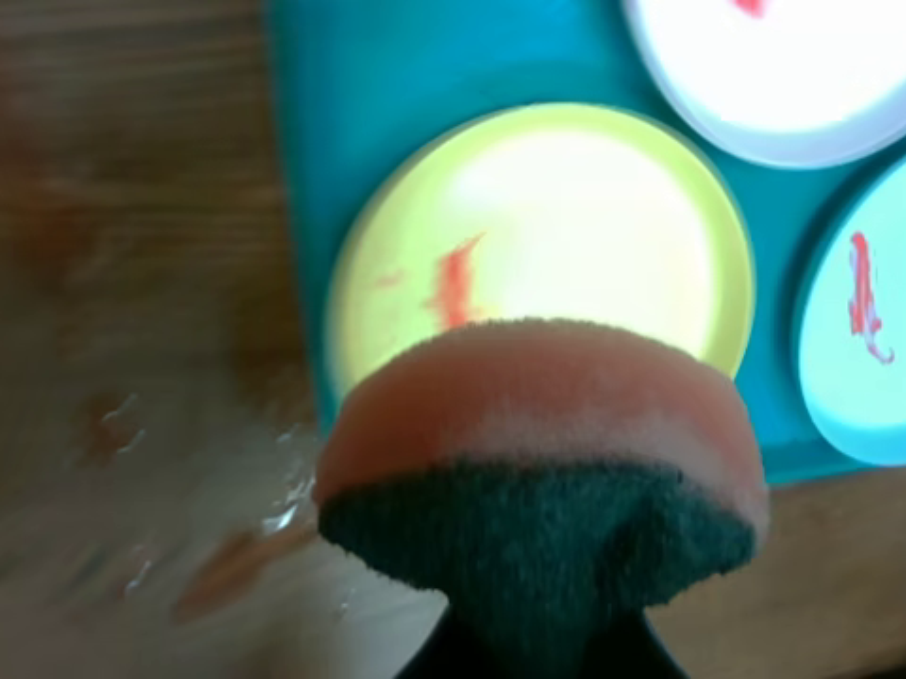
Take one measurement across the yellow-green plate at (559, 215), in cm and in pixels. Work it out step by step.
Physical size ~ 17.9 cm
Edge pixels: (342, 253), (745, 235)
Size in the image = sqrt((745 - 342)**2 + (253 - 235)**2) = 403 px
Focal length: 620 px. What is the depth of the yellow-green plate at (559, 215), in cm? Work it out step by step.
Distance from the camera = focal length * physical size / size in the image = 620 * 17.9 / 403 = 27.5 cm
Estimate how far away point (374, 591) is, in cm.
31.6
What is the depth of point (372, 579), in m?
0.313
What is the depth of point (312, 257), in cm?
24.9
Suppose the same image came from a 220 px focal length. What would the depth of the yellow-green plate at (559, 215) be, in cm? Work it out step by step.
Distance from the camera = focal length * physical size / size in the image = 220 * 17.9 / 403 = 9.8 cm
